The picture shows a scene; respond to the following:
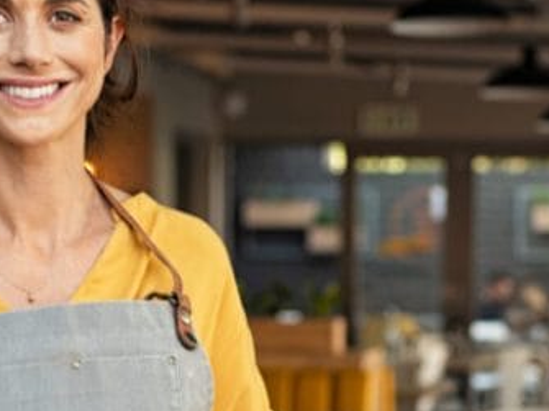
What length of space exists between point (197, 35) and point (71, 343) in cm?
1542

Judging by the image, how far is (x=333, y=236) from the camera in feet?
69.7

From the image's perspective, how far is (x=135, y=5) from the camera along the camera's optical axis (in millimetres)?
2262

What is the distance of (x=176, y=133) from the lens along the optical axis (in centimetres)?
1982

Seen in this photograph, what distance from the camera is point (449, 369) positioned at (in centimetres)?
1624

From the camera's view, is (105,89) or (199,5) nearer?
(105,89)

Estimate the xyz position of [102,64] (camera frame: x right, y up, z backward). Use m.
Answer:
(-0.17, 0.14, -2.13)

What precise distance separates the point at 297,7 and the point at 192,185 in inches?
229

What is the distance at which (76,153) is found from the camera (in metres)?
2.14

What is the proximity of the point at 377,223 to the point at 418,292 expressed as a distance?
30.1 inches

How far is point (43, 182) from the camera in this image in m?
2.12

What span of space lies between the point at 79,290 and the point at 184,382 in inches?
5.3

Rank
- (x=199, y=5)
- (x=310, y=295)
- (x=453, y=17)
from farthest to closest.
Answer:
(x=199, y=5) → (x=310, y=295) → (x=453, y=17)

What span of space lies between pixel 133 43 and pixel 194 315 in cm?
31

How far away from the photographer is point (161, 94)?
740 inches

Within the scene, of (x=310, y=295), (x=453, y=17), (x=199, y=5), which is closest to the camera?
(x=453, y=17)

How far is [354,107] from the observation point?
68.5 ft

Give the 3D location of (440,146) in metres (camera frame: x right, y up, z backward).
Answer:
(1.56, 0.55, -20.87)

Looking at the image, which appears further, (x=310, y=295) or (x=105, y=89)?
(x=310, y=295)

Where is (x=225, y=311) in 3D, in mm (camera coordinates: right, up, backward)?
(-49, -106, -2209)

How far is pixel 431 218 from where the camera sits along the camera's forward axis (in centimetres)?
2103

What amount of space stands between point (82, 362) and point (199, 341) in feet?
0.49

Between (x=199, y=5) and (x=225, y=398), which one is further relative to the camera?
(x=199, y=5)
